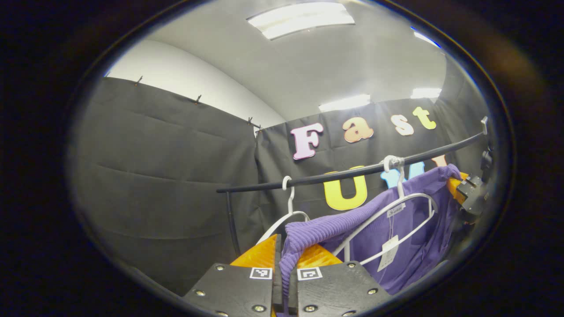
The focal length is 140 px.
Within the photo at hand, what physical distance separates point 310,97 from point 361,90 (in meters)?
1.044

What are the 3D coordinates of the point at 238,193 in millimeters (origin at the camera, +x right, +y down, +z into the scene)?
(-308, 267, 936)

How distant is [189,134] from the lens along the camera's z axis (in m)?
0.766

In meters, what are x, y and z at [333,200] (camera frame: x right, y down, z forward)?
(0.341, 0.303, 0.856)

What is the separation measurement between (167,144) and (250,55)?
5.042 ft

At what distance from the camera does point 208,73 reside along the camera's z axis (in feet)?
3.872

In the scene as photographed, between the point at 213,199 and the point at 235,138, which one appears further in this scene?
the point at 235,138

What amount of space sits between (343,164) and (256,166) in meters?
0.699

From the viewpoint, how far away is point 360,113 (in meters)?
0.984

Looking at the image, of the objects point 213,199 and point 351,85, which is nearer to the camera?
point 213,199

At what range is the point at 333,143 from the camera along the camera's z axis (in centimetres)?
101.3

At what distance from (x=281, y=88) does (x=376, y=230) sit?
2.386m

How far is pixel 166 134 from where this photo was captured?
62.0cm

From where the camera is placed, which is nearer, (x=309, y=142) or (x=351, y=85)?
(x=309, y=142)

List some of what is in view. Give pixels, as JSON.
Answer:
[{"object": "purple knit sweater", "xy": [396, 229]}]

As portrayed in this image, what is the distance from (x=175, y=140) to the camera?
67.1 cm

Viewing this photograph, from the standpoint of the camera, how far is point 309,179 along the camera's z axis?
0.909 feet

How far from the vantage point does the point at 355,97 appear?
7.506 ft
